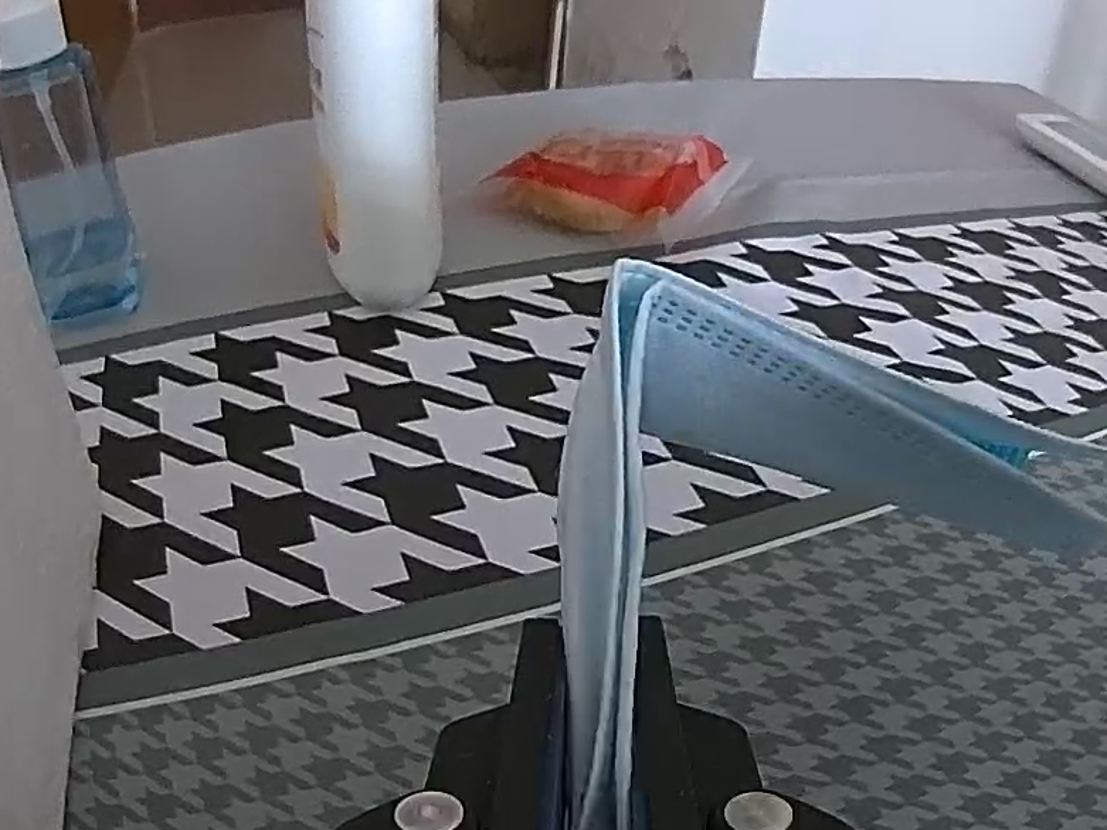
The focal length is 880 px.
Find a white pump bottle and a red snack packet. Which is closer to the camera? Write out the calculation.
White pump bottle: at (377, 29), depth: about 20.9 cm
Red snack packet: at (604, 177), depth: about 29.8 cm
Comparison: 20.9 < 29.8
Answer: white pump bottle
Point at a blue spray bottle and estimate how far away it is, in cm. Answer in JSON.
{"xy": [58, 170], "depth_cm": 22.2}
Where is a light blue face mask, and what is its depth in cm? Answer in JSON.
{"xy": [810, 411], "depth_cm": 12.7}
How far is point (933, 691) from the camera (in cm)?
17.0
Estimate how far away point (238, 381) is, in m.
0.23
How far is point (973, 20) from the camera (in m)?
1.36
